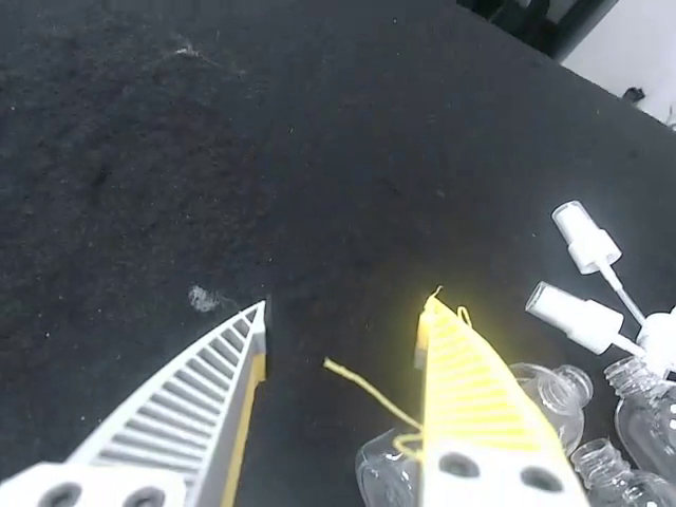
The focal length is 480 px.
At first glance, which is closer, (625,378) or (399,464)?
(399,464)

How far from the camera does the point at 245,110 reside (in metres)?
0.270

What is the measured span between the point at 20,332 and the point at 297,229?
4.84 inches

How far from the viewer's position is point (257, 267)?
0.222 metres

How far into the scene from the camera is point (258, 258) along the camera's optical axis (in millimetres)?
225

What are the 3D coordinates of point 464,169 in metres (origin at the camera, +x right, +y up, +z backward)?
(0.087, 0.048, -0.302)

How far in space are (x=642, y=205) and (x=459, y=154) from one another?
0.145 meters

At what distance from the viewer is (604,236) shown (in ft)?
0.926

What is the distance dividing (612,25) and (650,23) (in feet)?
0.376

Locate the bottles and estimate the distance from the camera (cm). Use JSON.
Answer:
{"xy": [549, 394], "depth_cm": 20.8}

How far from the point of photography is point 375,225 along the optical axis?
25.6 centimetres

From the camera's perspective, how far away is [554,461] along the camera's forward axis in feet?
0.259

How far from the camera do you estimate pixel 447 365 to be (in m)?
0.108

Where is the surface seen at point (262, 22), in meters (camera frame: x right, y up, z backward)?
(-0.041, 0.146, -0.315)

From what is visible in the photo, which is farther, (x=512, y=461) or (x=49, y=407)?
(x=49, y=407)

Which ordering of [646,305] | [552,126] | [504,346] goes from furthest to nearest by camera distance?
[552,126] → [646,305] → [504,346]

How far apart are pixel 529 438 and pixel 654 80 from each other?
75.87 inches

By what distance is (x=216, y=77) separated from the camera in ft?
0.906
